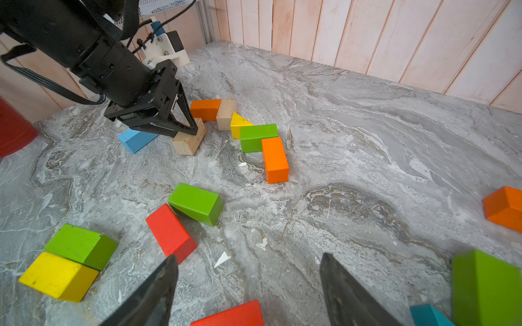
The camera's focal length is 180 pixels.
Aligning the TCP with the orange brick located at (276, 163) requires a shift to the right.
Centering the tool tip on the green brick located at (87, 247) calls for a sideways translation of 17.9 cm left.
With the gripper as reference, the red block located at (176, 242) sits to the left.
The axial distance from the jaws to the green brick located at (87, 247) is 7.5 cm.
Projected onto the approach axis, the distance from the fingertips to the orange brick located at (276, 163) comes to 15.8 cm.
The red block located at (176, 242) sits 19.5 cm from the camera.
